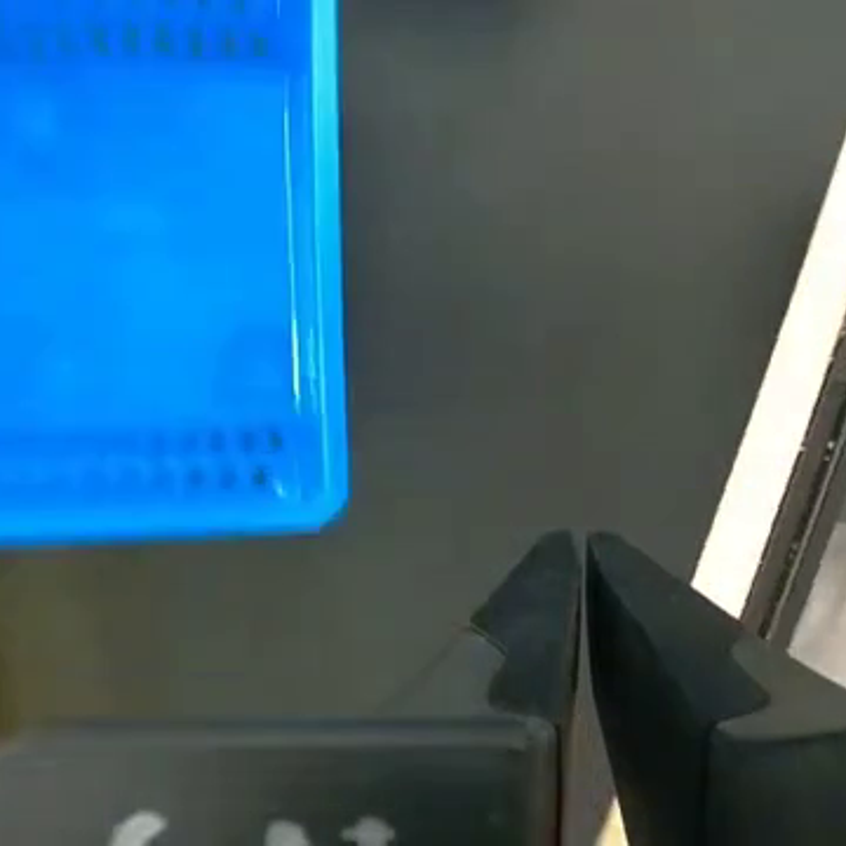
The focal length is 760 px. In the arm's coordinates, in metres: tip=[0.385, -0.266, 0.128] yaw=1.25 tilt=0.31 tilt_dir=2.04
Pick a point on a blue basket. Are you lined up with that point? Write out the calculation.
Blue basket: pixel (50, 168)
Spot straight below the gripper: (463, 445)
Error right in the image ≈ -0.104 m
Error up in the image ≈ 0.075 m
Image right, in the arm's axes = (cos(yaw), sin(yaw)) = (cos(1.25), sin(1.25)) = (0.315, 0.949)
Image up, in the arm's axes = (-sin(yaw), cos(yaw)) = (-0.949, 0.315)
Move = error right * image right + error up * image up = -0.104 * (0.315, 0.949) + 0.075 * (-0.949, 0.315) = (-0.104, -0.075) m
Goal = tip + move = (0.385, -0.266) + (-0.104, -0.075) = (0.281, -0.341) m
Distance to move = sqrt((-0.104)^2 + (-0.075)^2) = 0.128 m
Lined up (within 0.02 m)? 0.128 >= 0.02, so no
